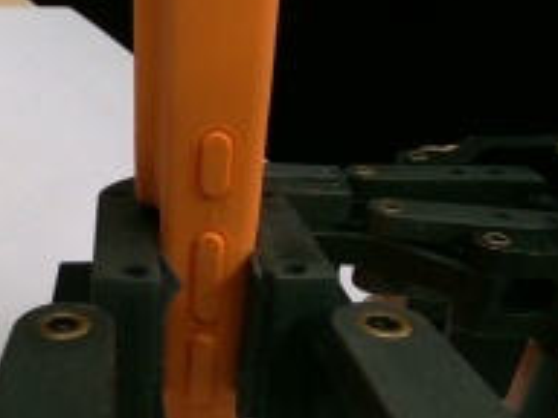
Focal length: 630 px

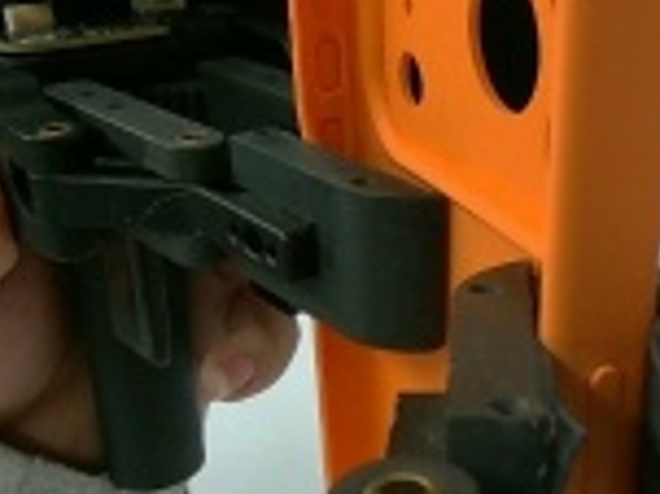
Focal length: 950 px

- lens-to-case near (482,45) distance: 101 mm.
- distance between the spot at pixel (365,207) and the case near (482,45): 30 mm.
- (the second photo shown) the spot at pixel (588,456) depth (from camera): 83 mm.
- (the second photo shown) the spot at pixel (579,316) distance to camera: 79 mm.
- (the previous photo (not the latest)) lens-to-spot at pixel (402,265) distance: 140 mm.
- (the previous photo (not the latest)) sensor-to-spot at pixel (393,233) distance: 141 mm.
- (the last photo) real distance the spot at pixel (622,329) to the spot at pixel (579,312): 5 mm.
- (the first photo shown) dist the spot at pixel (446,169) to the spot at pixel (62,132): 298 mm.
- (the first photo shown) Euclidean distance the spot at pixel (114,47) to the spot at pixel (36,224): 264 mm.
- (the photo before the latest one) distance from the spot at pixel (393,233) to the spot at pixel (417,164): 49 mm.
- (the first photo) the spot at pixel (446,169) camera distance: 176 mm.
